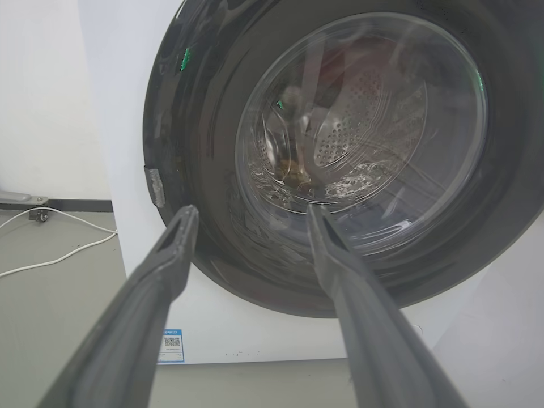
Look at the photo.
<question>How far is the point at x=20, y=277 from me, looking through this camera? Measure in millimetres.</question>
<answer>approximately 735 mm</answer>
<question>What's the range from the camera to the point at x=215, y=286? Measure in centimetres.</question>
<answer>approximately 44.1 cm</answer>
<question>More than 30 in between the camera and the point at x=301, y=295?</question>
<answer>no</answer>
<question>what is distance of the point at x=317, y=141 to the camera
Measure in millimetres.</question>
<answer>approximately 394 mm</answer>
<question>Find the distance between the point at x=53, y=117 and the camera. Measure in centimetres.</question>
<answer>approximately 83.2 cm</answer>
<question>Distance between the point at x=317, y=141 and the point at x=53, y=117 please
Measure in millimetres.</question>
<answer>approximately 895 mm</answer>
